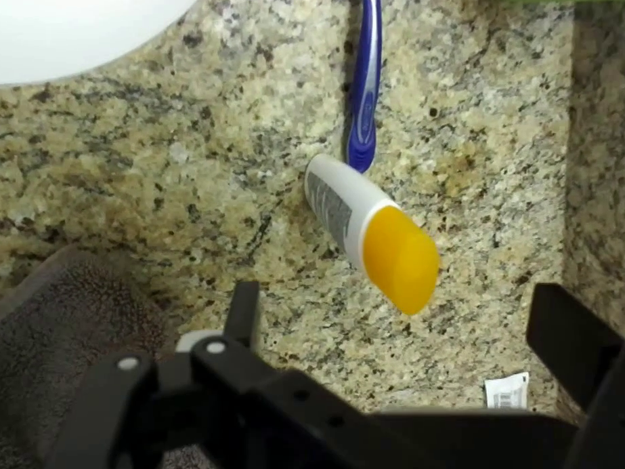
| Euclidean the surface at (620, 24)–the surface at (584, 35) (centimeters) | 2.4 |
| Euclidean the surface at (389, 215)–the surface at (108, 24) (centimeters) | 15.4 |
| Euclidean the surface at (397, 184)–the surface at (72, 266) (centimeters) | 18.7 |
